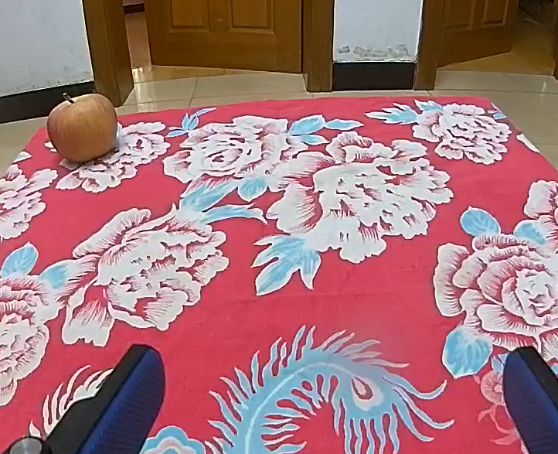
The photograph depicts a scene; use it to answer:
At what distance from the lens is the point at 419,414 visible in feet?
0.73

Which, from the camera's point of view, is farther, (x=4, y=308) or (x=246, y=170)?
(x=246, y=170)

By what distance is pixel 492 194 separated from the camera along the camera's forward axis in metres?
0.37

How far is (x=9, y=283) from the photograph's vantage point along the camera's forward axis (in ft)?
1.02

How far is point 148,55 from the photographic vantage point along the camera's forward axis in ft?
7.81

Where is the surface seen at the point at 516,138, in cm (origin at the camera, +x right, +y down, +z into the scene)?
(24.8, -9.4, 44.8)

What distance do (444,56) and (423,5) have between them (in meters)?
0.50

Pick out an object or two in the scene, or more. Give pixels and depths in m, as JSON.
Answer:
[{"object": "apple", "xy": [83, 128], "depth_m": 0.412}, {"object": "red flowered cloth", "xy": [282, 329], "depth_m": 0.273}]

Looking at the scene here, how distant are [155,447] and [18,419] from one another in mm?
86

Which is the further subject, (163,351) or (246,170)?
(246,170)

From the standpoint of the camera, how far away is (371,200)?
37.1 centimetres

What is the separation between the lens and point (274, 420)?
0.23 metres

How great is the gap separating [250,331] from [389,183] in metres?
0.18

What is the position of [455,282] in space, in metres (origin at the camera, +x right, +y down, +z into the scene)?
(0.115, 0.037, 0.294)

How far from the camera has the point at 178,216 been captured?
1.198 ft

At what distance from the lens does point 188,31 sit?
2.09 m

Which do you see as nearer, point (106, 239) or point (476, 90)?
point (106, 239)

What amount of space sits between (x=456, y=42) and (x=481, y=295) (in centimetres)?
220.5
